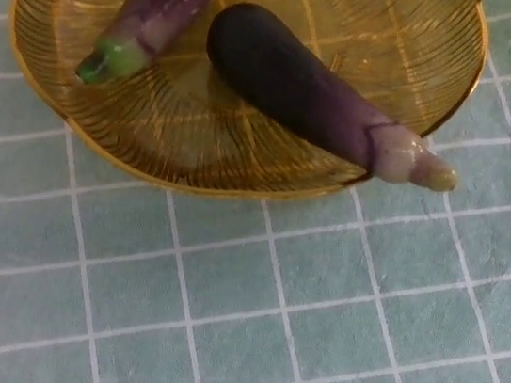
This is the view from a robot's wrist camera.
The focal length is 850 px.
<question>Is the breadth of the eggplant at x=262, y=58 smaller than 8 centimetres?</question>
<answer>Yes</answer>
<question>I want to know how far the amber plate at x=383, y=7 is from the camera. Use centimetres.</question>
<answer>49.0 centimetres</answer>
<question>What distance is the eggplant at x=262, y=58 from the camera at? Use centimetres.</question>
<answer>41.6 centimetres</answer>
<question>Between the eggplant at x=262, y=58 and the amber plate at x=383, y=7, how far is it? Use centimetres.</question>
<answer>11.4 centimetres</answer>
